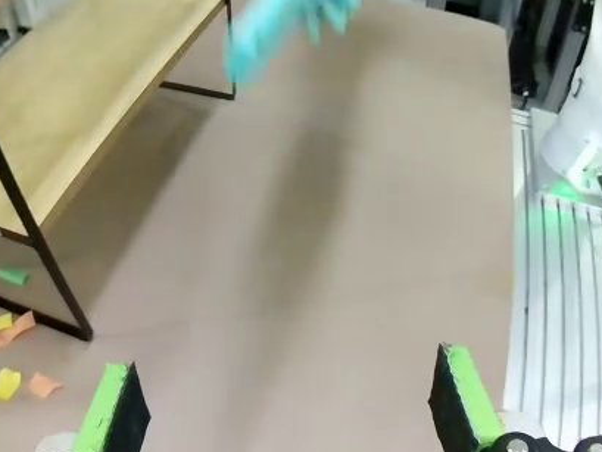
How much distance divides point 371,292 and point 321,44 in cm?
46.4

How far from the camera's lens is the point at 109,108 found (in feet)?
1.487

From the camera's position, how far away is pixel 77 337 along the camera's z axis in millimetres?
480

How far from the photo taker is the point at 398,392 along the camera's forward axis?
1.550 ft

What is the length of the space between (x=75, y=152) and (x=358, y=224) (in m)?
0.316

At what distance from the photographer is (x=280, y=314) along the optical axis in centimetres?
51.8

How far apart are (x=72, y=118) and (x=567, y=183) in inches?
30.90

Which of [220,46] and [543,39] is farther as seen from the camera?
[543,39]

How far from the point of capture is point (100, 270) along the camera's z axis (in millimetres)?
535

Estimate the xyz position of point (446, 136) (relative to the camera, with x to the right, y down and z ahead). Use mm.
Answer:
(200, -121, 706)

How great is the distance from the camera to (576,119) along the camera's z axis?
804 mm

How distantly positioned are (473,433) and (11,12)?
276.4cm

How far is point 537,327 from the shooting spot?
68.5 cm

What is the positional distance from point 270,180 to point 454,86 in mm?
352

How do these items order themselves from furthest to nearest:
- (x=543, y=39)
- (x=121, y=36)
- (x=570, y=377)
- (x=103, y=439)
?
(x=543, y=39), (x=570, y=377), (x=121, y=36), (x=103, y=439)

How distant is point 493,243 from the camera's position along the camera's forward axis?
1.940 feet

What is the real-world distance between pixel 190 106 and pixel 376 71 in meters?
0.290

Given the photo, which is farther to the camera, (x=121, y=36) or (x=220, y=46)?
(x=220, y=46)

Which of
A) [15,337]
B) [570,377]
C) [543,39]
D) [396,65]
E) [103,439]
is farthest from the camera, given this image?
[543,39]

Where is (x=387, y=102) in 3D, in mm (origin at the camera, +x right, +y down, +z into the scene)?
(126, -175, 744)

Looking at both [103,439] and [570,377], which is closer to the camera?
[103,439]

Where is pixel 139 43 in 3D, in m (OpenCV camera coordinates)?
(-0.169, -0.193, 0.525)

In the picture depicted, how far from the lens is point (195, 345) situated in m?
0.489
